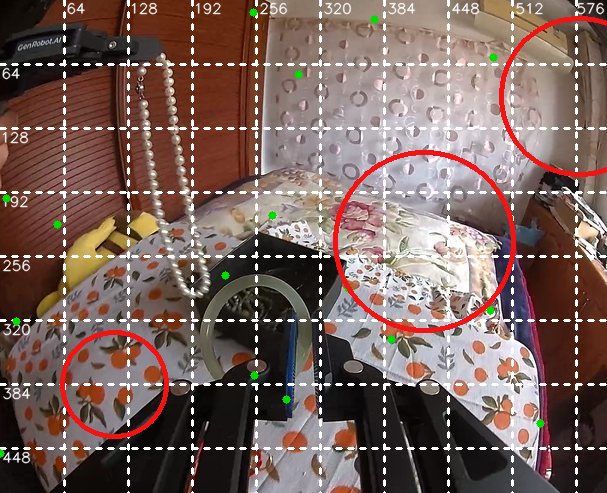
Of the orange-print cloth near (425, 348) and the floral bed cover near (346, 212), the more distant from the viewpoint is the floral bed cover.
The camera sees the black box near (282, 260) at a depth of 32.1 centimeters.
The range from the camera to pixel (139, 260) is 34.6 centimeters.
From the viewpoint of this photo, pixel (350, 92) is 169.9 centimeters away.
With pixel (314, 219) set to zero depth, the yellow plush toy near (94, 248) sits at -62.1 centimeters.
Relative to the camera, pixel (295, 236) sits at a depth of 90.9 centimeters.
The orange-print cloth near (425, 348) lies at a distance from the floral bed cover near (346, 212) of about 94.8 centimeters.
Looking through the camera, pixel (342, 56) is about 155.2 centimeters away.
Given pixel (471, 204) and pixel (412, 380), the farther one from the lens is pixel (471, 204).
